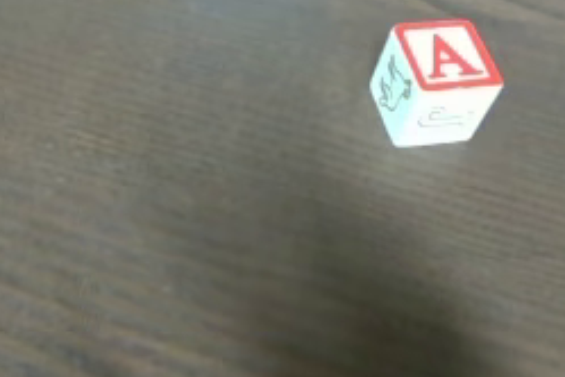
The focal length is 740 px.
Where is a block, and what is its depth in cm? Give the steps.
Position in the image: (436, 82)
Endpoints: (370, 88), (499, 75)
Apparent span = √((499 - 370)² + (88 - 75)²) = 130 px
Real span ≈ 4.3 cm
Depth = focal length × real span / apparent span = 740 × 4.3 / 130 = 24.5 cm
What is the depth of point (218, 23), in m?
0.276
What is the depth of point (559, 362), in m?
0.216
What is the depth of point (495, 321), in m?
0.221
